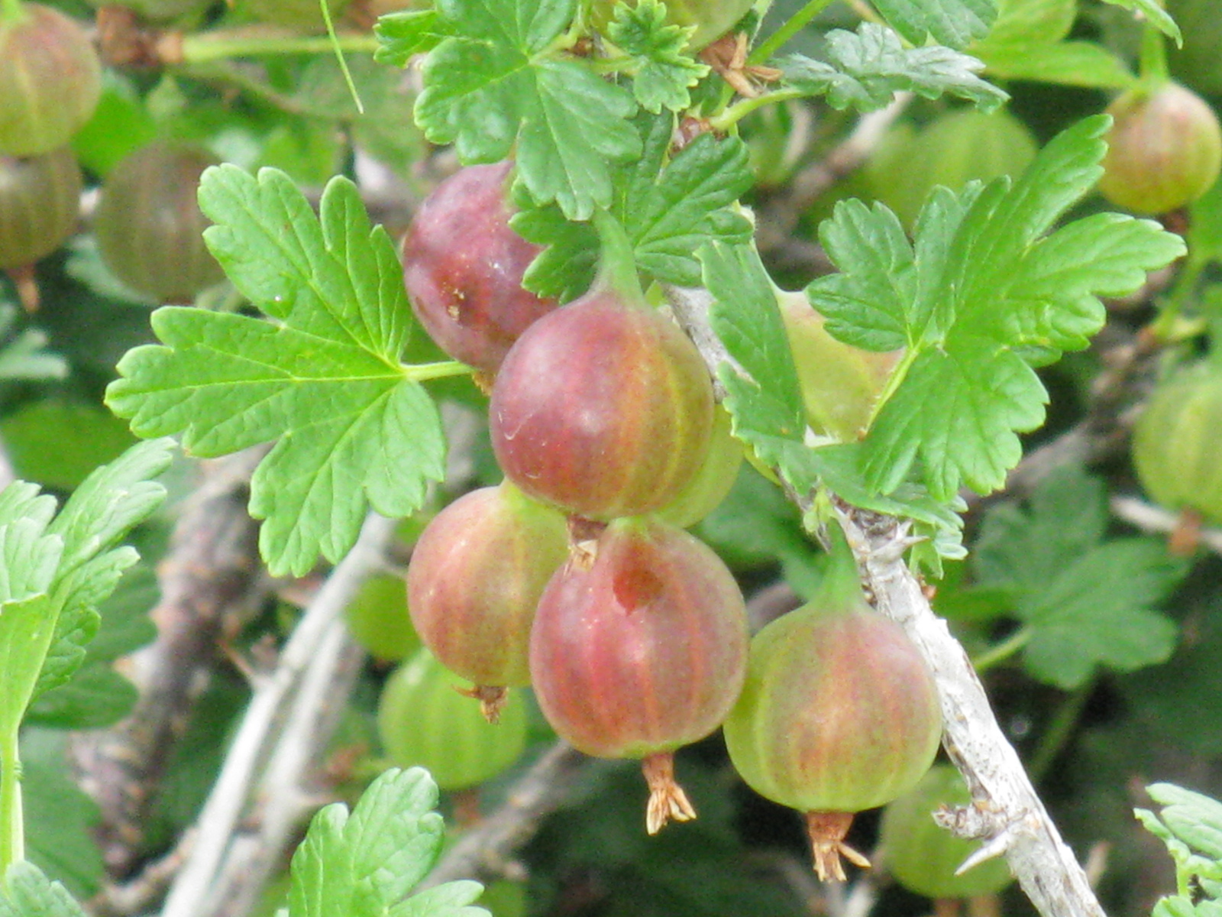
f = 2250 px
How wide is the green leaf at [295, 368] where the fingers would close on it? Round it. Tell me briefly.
My estimate is 4 centimeters.
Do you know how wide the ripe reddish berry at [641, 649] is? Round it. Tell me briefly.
I'd say 2 centimeters.
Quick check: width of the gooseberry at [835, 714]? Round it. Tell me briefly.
Approximately 2 centimeters.
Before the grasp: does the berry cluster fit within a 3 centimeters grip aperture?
no
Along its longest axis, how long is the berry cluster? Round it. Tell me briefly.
close to 7 centimeters
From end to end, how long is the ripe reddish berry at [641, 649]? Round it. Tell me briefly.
Around 3 centimeters long.
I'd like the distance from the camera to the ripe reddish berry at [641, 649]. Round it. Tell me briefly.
The ripe reddish berry at [641, 649] sits about 19 centimeters away.
